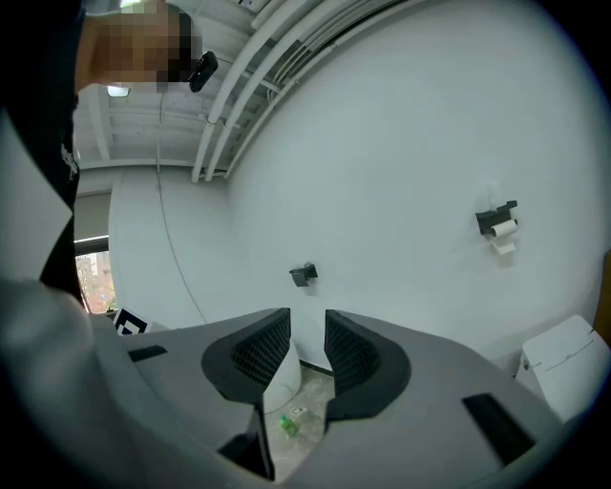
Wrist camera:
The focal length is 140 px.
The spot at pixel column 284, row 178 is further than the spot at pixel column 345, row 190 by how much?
12.0 inches.
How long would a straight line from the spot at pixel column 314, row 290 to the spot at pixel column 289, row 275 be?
10.5 inches.
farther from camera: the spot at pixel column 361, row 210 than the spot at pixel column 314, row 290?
No.
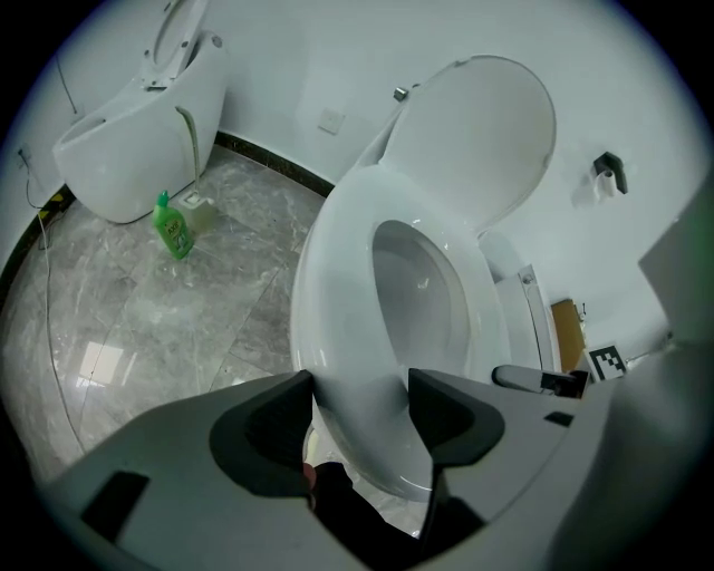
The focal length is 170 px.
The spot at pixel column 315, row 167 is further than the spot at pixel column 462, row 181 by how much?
14.6 inches.
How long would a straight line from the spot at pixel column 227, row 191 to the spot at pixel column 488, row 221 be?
37.5 inches.
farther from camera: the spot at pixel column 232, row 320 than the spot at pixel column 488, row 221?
Yes.
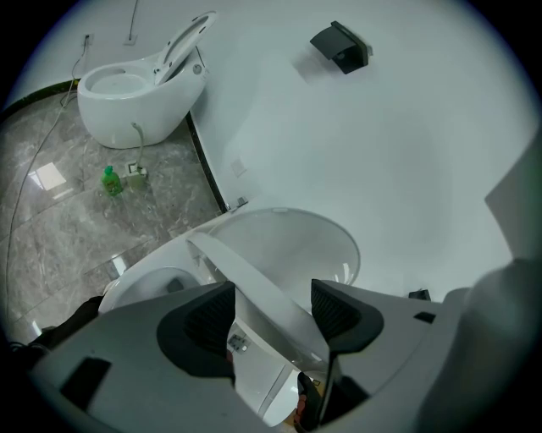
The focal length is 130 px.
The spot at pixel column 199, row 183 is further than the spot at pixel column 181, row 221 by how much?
5.6 inches.
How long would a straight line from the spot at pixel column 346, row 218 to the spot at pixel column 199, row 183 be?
36.3 inches.
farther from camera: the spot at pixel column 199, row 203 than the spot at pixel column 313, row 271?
Yes.
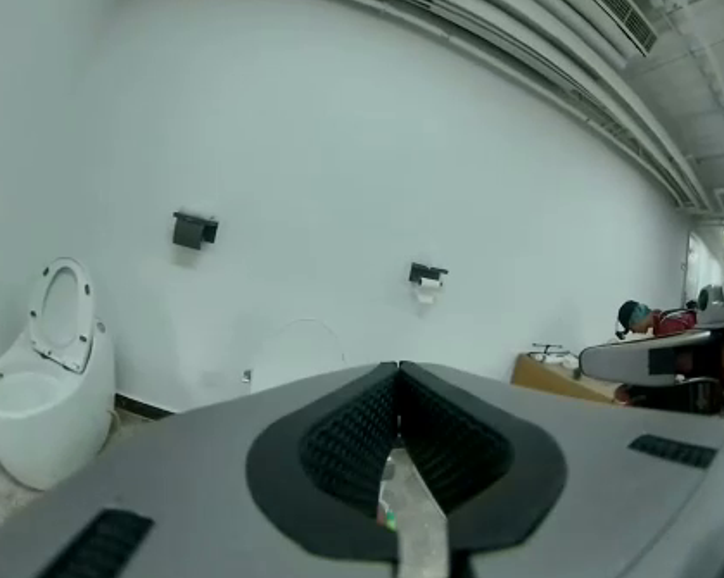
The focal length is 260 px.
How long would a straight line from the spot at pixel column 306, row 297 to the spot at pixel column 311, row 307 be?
2.2 inches.
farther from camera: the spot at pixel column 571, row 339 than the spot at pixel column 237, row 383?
Yes.
